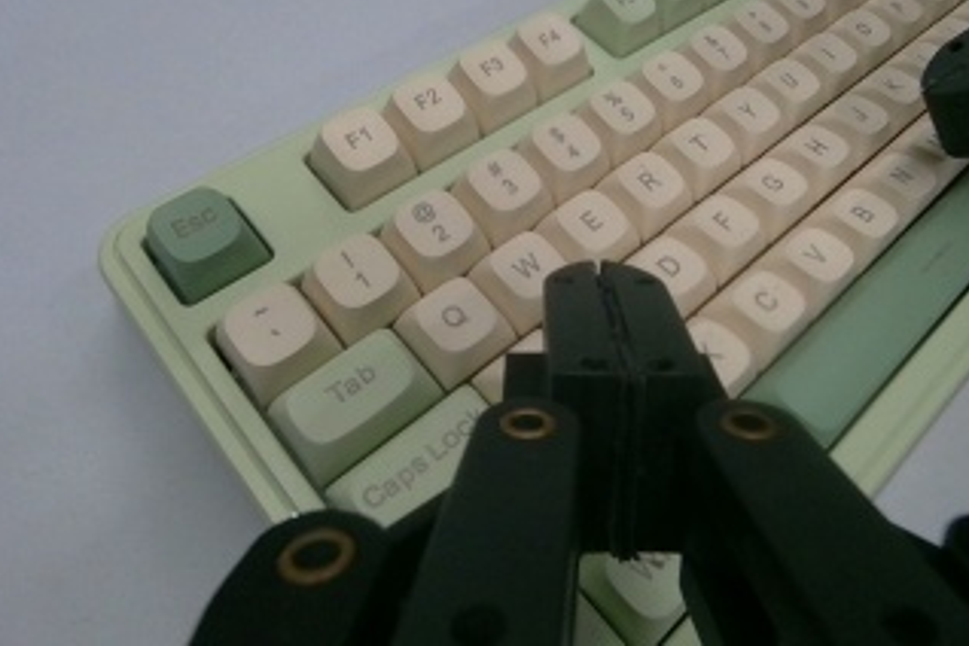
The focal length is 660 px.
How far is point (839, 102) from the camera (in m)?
0.177
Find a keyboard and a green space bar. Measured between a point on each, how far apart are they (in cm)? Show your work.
Keyboard: pixel (677, 129), depth ≈ 16.2 cm
Green space bar: pixel (830, 373), depth ≈ 13.2 cm
Offset in the image plane ≈ 6.1 cm
Depth offset = 16.2 − 13.2 = 3.0 cm
Distance = √(offset in the image plane² + depth offset²) = √(6.1² + 3.0²) = 6.8 cm
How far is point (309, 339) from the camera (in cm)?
12.2
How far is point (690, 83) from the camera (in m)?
0.169
